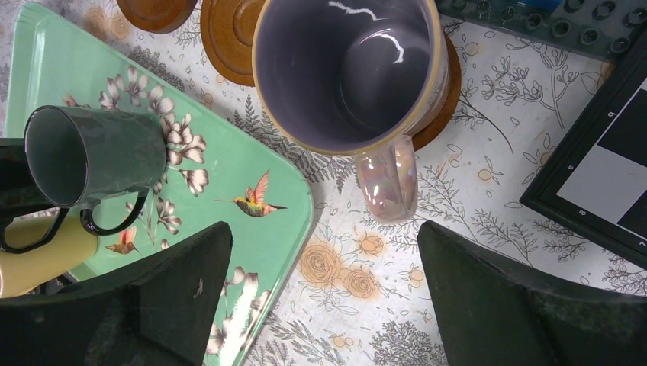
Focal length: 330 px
lateral offset of the rimmed coaster at pixel (x=230, y=15) from the gripper fingers (m)? Tell me briefly. -> 0.085 m to the left, more or less.
Along the line the hand is pointing, how far ahead of the fingertips does the rimmed coaster at pixel (x=230, y=15) lie (m)? Tell me briefly. -> Roughly 0.222 m ahead of the tips.
